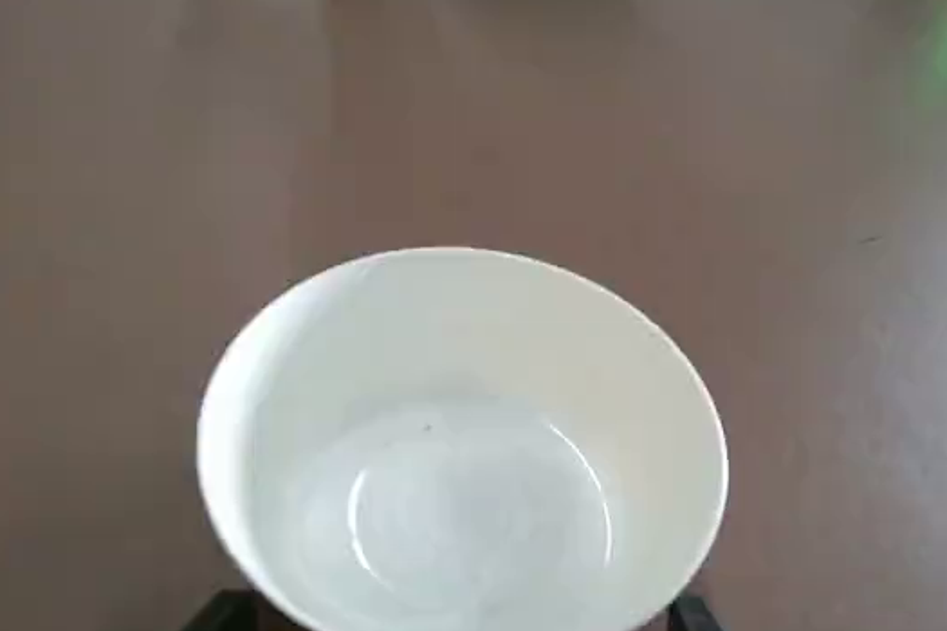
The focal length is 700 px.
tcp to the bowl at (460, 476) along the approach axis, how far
It's 0.046 m.
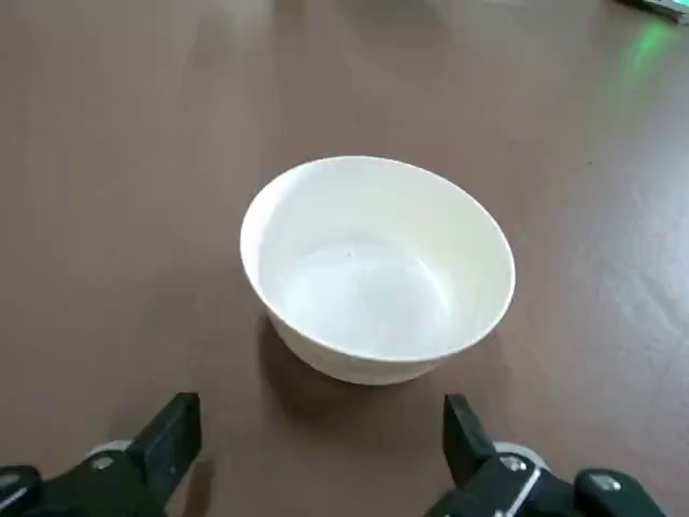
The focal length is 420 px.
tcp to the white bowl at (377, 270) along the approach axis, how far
It's 0.076 m.
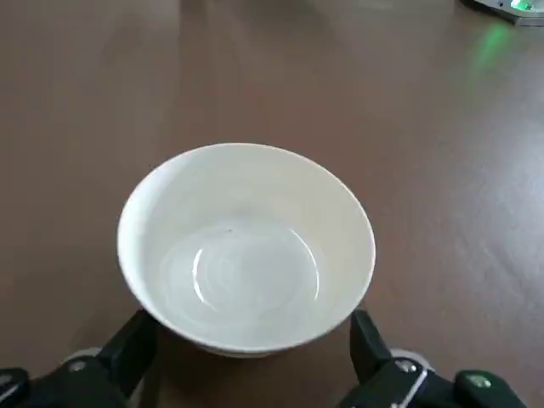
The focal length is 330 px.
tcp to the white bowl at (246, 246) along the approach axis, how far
It's 0.045 m.
